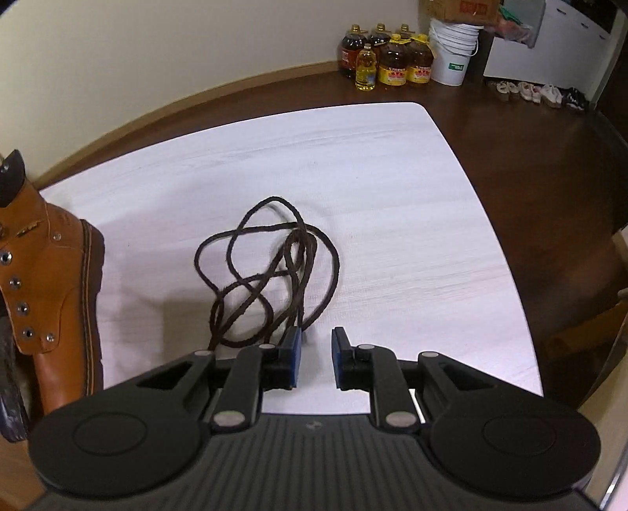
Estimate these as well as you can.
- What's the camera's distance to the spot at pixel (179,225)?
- 0.228 metres
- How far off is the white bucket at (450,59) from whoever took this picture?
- 1.236 metres
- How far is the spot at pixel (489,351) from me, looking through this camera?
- 0.156 metres
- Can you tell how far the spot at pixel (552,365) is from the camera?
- 0.721 metres
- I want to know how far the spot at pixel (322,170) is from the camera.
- 0.236 metres
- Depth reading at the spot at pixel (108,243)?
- 0.224 metres
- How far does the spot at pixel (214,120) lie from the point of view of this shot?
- 1.279 metres
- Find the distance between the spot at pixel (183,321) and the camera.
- 0.191 metres
